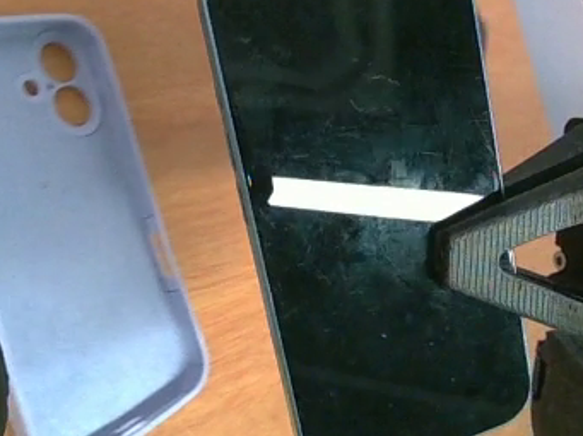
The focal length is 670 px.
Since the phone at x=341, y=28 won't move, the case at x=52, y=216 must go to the right in the image to meet it.
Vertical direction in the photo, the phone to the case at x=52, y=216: down.
